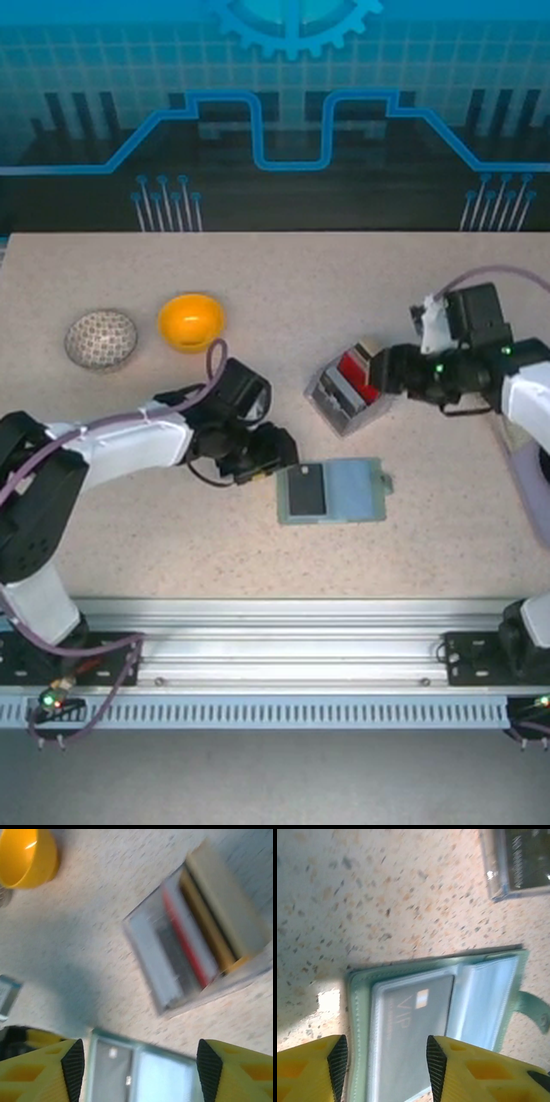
Operator: Are the gripper fingertips closer than 0.059 m to the dark card near (410, 1022)?
Robot: yes
